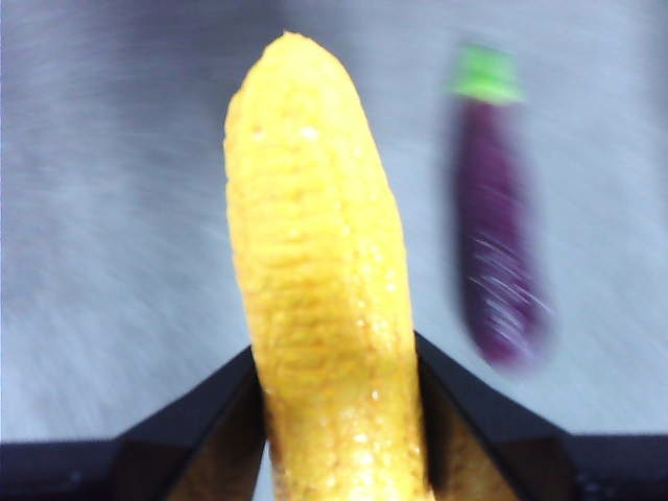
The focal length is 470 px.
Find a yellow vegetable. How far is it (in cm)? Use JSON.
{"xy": [314, 216], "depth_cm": 9.1}
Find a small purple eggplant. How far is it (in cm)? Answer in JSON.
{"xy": [504, 310], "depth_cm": 23.5}
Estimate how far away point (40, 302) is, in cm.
21.8
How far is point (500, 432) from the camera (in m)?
0.082
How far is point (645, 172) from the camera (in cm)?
28.0
